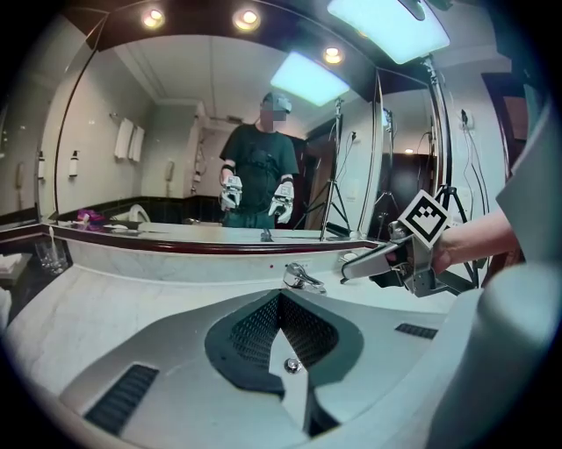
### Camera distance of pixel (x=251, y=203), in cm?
92.6 centimetres

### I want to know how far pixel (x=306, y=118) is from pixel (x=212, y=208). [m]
1.970 metres

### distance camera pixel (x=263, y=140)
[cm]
84.1 centimetres

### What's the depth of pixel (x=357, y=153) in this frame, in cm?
90.4 centimetres

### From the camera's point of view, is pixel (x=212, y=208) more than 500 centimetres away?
nope

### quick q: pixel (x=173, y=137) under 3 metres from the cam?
yep

